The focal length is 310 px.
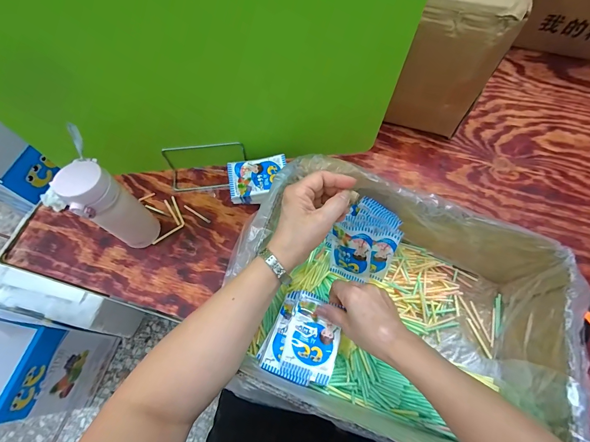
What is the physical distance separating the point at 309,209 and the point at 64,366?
3.058ft

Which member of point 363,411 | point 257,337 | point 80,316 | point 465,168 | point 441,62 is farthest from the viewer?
point 80,316

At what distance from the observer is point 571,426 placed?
327mm

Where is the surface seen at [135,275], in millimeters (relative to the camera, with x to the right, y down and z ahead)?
(-286, 99, 559)

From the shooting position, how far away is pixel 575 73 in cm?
79.8

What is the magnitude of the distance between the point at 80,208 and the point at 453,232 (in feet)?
1.73

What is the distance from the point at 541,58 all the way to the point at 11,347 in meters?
1.49

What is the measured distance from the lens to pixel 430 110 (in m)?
0.59

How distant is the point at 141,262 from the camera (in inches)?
22.38

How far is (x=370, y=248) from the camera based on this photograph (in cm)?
43.8

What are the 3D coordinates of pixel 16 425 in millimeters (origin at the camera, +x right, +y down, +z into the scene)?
(-909, 669, 1018)

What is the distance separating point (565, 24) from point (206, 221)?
0.95 meters

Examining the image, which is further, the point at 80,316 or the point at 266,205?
the point at 80,316

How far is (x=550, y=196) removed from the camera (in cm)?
62.9

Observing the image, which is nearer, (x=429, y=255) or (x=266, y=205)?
(x=266, y=205)

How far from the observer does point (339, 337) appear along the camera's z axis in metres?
0.43

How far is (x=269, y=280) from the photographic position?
347 millimetres

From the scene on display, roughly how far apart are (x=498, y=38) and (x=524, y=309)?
403 millimetres

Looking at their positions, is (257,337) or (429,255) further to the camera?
(429,255)

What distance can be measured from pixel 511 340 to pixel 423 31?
0.49 meters

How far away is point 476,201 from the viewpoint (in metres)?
0.62

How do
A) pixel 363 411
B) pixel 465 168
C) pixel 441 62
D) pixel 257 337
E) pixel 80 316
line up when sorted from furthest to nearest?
pixel 80 316, pixel 465 168, pixel 441 62, pixel 257 337, pixel 363 411

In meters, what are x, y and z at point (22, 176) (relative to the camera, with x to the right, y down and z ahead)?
(-0.587, -0.095, 0.671)
